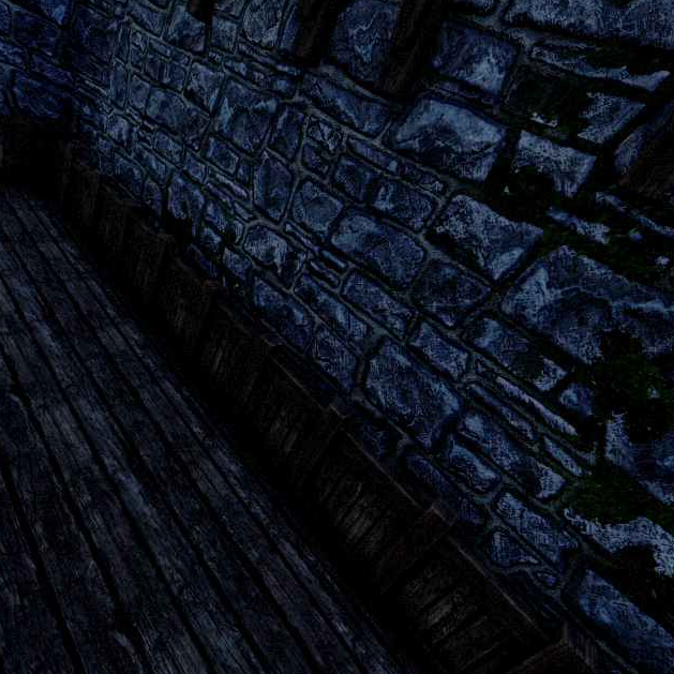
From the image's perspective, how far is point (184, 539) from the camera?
2463mm

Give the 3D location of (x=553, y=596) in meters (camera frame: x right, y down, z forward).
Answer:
(1.43, 1.71, 2.26)

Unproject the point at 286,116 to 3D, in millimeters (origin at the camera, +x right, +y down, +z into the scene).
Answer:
(-462, -2027, 3150)

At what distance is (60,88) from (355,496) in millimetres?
7162

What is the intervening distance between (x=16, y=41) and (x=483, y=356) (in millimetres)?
7317

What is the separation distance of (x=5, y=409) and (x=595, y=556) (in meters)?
4.24

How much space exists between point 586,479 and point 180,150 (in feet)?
16.6

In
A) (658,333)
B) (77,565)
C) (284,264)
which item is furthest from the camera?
(284,264)

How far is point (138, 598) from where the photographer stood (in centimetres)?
208

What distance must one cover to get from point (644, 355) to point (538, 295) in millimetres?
619

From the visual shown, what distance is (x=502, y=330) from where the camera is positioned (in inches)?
89.8

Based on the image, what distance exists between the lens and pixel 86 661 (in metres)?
1.78

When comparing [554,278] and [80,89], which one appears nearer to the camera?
[554,278]

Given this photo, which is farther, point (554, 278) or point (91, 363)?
point (91, 363)

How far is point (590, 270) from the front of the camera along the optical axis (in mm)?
1976

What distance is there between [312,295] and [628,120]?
2368 mm

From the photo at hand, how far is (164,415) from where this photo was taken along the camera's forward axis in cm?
325

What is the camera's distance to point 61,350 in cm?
332

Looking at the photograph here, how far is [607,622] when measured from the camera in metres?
2.10

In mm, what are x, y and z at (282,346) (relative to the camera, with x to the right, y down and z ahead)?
(-554, 97, 3477)

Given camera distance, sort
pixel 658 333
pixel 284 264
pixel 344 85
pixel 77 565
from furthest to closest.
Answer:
pixel 284 264, pixel 344 85, pixel 77 565, pixel 658 333

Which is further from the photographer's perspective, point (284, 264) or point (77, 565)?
point (284, 264)

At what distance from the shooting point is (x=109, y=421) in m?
2.95
